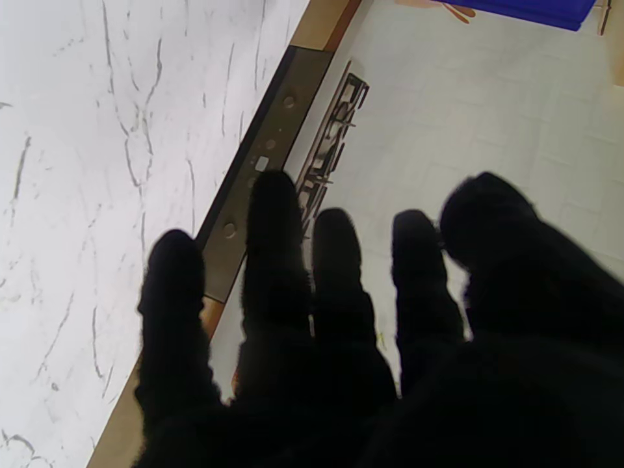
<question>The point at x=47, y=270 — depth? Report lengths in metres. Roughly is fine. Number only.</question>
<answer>0.26</answer>
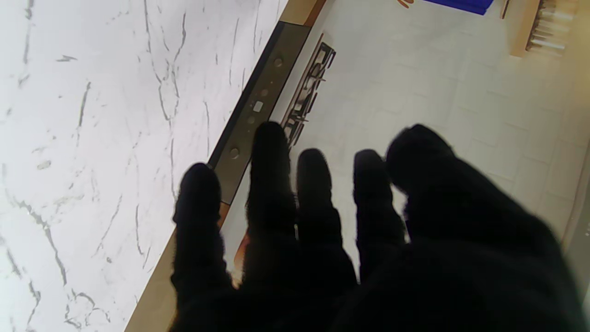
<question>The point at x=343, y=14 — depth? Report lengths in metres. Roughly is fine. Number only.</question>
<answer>0.56</answer>
